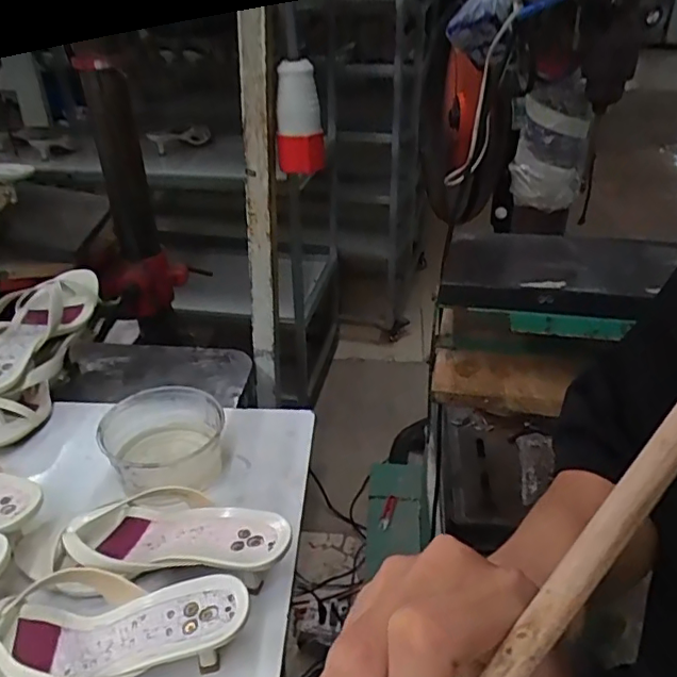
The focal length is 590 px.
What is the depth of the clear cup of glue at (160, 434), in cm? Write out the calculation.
Endpoints: (96, 437), (221, 437)
Physical size ≈ 12.7 cm
Size in the image = 221 - 96 = 125 px
Depth = focal length · physical size / size in the image = 590 · 12.7 / 125 = 59.9 cm
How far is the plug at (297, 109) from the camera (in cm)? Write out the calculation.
Endpoints: (296, 59), (302, 174)
Physical size ≈ 13.3 cm
Size in the image = √((302 - 296)² + (174 - 59)²) = 115 px
Depth = focal length · physical size / size in the image = 590 · 13.3 / 115 = 68.2 cm
